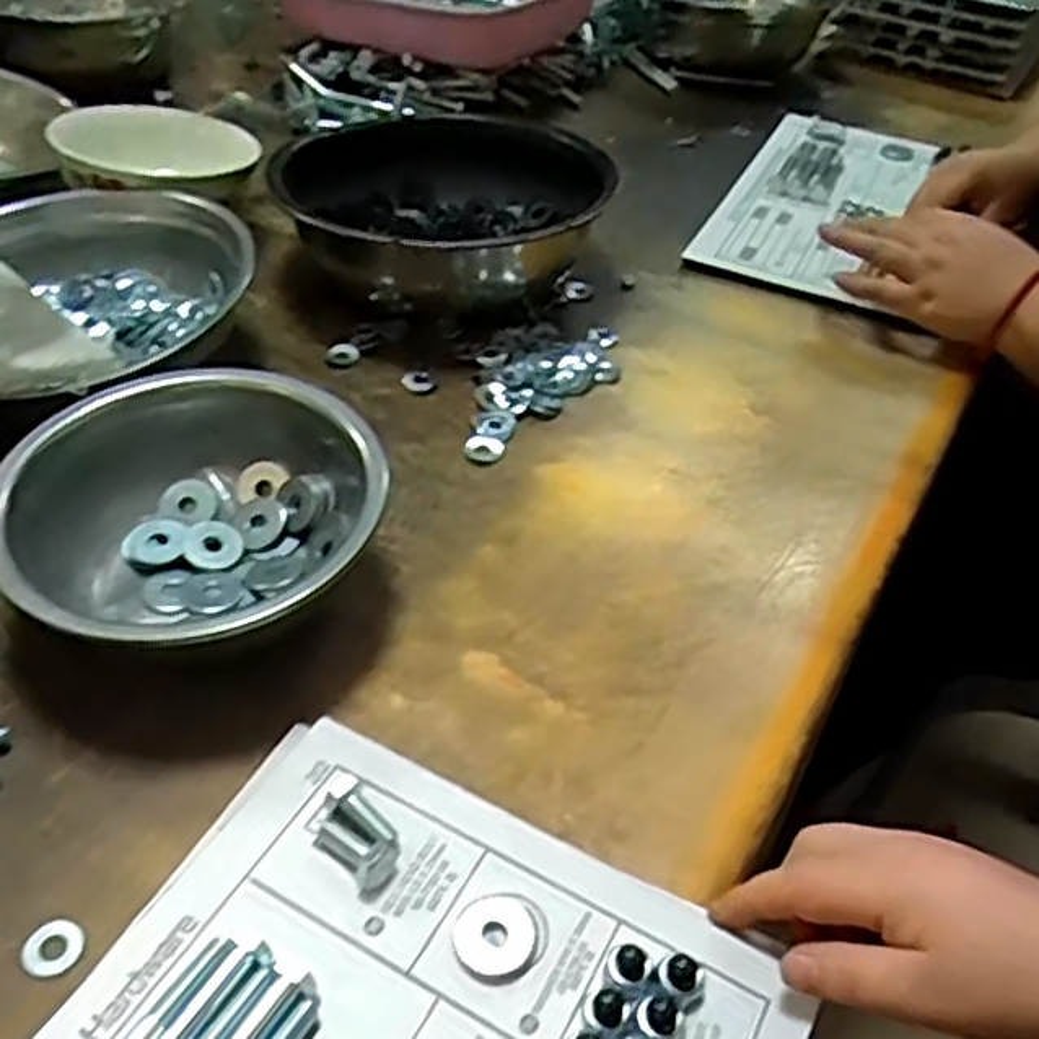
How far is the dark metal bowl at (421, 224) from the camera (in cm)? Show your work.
Endpoints: (268, 187), (618, 187)
Actual size ≈ 25.1 cm
Apparent size = 618 - 268 = 350 px
Focal length ≈ 1000 px
Depth = focal length · actual size / apparent size = 1000 · 25.1 / 350 = 71.7 cm
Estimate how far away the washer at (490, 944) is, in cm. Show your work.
Endpoints: (495, 894), (495, 983)
Actual size ≈ 3.3 cm
Apparent size = 983 - 894 = 89 px
Depth = focal length · actual size / apparent size = 1000 · 3.3 / 89 = 37.1 cm
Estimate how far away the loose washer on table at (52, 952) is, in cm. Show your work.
Endpoints: (21, 948), (84, 948)
Actual size ≈ 2.3 cm
Apparent size = 84 - 21 = 63 px
Depth = focal length · actual size / apparent size = 1000 · 2.3 / 63 = 36.5 cm
